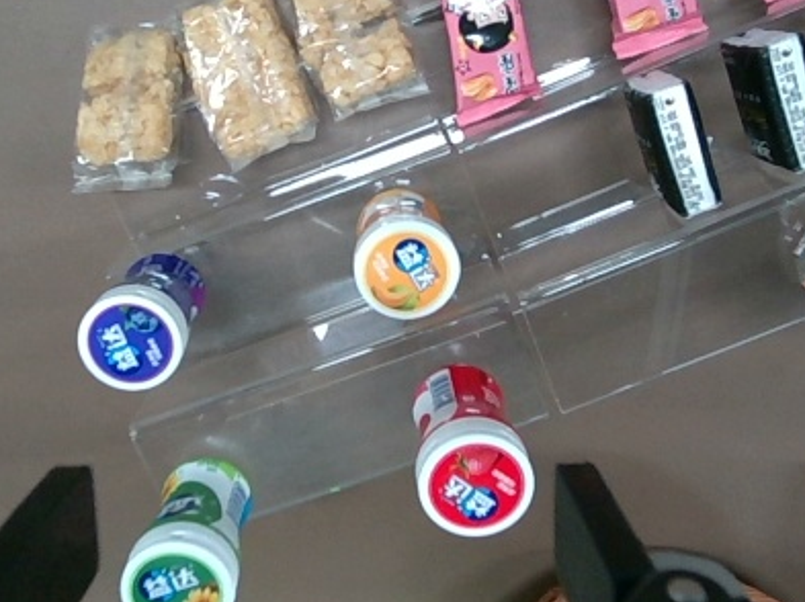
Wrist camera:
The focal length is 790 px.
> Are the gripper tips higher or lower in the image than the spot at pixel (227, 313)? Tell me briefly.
The gripper tips are lower in the image.
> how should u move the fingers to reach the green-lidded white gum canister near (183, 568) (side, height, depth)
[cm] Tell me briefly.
Head 8.6 cm left, 14.9 cm down and 20.2 cm forward.
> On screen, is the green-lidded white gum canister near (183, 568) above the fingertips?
No.
